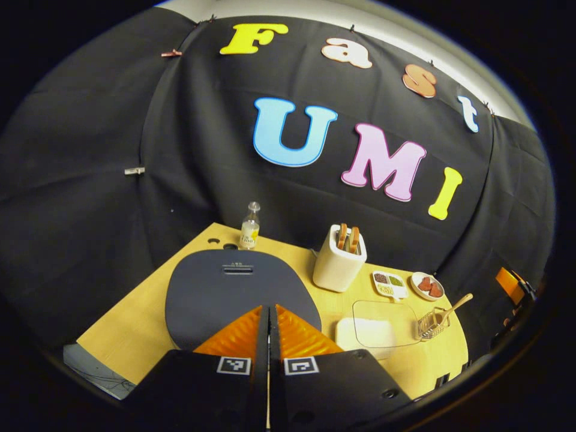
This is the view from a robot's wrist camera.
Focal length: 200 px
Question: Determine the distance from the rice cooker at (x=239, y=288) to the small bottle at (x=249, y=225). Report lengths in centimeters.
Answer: approx 42.6 centimeters

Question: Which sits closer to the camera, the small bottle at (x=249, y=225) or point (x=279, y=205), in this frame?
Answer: The small bottle at (x=249, y=225), I think.

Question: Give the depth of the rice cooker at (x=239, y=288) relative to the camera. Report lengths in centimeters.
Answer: Looks like 23.2 centimeters.

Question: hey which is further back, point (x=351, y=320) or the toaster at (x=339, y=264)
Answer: That's the toaster at (x=339, y=264).

